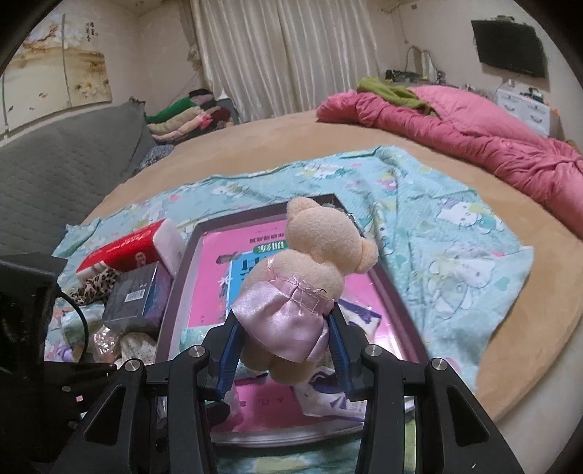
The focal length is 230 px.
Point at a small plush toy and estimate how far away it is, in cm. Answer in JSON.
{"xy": [288, 293], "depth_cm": 10.2}
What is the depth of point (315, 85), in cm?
226.6
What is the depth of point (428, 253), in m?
0.23
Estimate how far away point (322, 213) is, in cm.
12.1
